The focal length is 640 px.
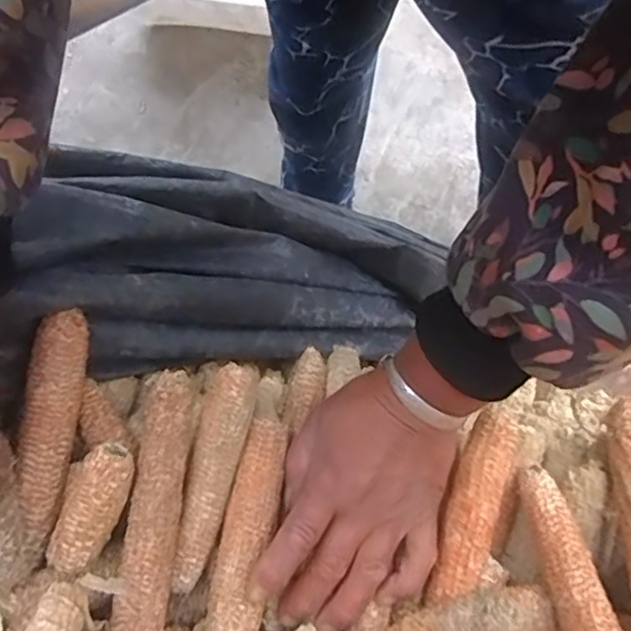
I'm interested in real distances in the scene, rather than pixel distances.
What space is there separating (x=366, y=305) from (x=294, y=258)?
0.297 ft

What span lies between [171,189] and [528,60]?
0.376 m

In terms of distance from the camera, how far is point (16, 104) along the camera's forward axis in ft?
0.908

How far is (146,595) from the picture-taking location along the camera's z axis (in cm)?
35.1

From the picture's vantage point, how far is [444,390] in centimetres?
37.2

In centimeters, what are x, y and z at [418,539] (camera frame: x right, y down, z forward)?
(5.9, 13.0, 38.1)

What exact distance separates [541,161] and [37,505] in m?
0.329

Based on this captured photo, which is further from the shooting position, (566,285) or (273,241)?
(273,241)

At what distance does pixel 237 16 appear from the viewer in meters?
1.229

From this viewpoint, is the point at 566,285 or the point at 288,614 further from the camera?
the point at 288,614

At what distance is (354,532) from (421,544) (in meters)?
0.040

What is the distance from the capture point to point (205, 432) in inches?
15.32

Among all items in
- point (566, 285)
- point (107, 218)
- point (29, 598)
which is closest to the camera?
point (566, 285)

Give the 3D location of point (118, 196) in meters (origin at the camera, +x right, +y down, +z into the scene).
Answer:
(-0.139, -0.084, 0.439)

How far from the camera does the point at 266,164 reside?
1187mm

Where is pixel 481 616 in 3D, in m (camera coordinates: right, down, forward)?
(0.089, 0.163, 0.358)

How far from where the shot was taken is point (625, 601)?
405 mm

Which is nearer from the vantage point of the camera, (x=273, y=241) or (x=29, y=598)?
(x=29, y=598)

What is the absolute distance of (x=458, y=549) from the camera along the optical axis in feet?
1.278

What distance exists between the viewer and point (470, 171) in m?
1.168

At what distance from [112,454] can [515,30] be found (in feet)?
1.640

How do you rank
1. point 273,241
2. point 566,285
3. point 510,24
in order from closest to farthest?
point 566,285
point 273,241
point 510,24

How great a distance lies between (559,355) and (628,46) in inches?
5.41
